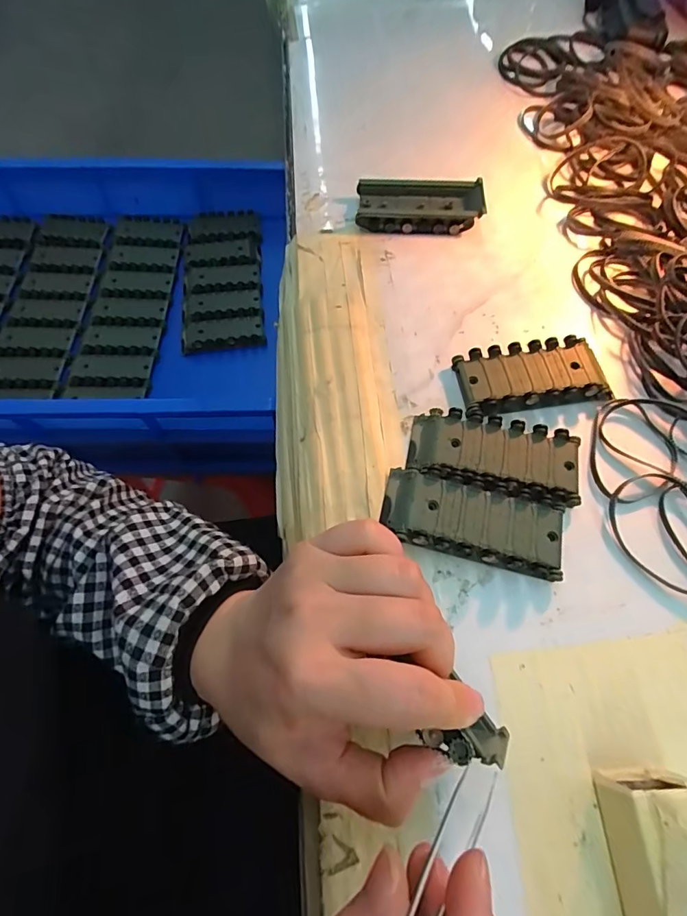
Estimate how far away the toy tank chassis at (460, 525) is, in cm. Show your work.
Endpoints: (383, 499), (562, 548)
Actual span ≈ 10.2 cm
Apparent span = √((562 − 383)² + (548 − 499)²) = 186 px
Focal length ≈ 450 px
Distance = focal length × actual span ÷ apparent span = 450 × 10.2 ÷ 186 = 24.7 cm
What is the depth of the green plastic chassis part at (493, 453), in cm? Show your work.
Endpoints: (410, 437), (579, 473)
Actual span ≈ 10.1 cm
Apparent span = √((579 − 410)² + (473 − 437)²) = 173 px
Distance = focal length × actual span ÷ apparent span = 450 × 10.1 ÷ 173 = 26.3 cm
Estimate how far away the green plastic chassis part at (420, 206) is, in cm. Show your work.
Endpoints: (356, 210), (486, 208)
Actual span ≈ 10.4 cm
Apparent span = √((486 − 356)² + (210 − 208)²) = 130 px
Distance = focal length × actual span ÷ apparent span = 450 × 10.4 ÷ 130 = 36.0 cm
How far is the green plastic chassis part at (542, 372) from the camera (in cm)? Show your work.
Endpoints: (458, 386), (599, 366)
Actual span ≈ 9.2 cm
Apparent span = √((599 − 458)² + (386 − 366)²) = 142 px
Distance = focal length × actual span ÷ apparent span = 450 × 9.2 ÷ 142 = 29.2 cm
